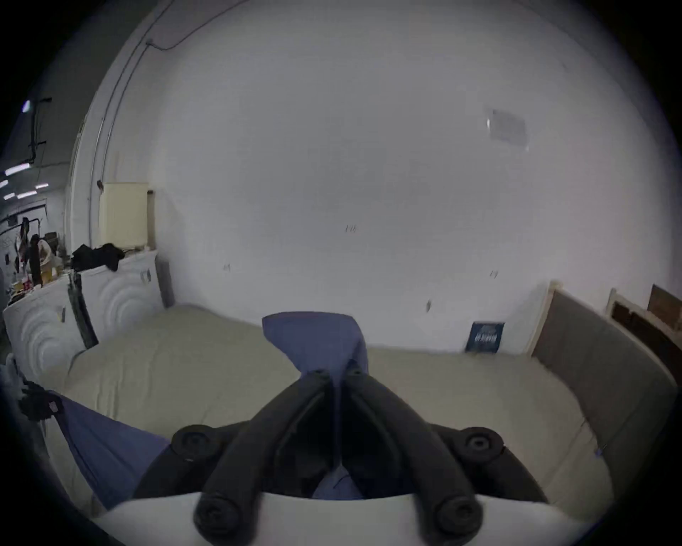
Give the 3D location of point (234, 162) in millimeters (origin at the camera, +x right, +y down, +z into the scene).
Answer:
(-522, -545, 806)

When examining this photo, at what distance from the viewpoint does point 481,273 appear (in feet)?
2.260

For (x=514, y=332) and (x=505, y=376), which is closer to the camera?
(x=505, y=376)

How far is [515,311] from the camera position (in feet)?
2.221

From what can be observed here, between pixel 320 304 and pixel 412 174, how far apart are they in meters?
0.646

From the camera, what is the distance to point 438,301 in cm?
75.4

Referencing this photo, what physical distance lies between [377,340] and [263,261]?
2.044ft

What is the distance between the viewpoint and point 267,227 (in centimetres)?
84.1

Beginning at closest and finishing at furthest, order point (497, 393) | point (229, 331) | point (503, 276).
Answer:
1. point (497, 393)
2. point (503, 276)
3. point (229, 331)

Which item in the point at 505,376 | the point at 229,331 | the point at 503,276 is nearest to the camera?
the point at 505,376

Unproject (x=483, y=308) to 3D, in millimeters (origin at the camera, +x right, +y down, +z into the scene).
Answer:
(609, 147, 714)

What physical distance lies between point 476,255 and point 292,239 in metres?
0.757

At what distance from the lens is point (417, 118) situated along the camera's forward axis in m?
0.602

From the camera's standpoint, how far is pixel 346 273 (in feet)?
2.655

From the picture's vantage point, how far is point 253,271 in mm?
906

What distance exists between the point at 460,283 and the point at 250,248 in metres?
0.932

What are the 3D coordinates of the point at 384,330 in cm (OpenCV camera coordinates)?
(18.6, 24.3, 82.8)

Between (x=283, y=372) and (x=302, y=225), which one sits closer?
(x=283, y=372)

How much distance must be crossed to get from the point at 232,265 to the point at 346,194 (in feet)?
2.155

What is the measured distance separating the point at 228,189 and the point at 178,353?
780 millimetres

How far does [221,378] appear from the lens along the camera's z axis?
1.766 feet

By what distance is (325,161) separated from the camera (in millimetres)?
723

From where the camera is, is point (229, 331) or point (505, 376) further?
point (229, 331)
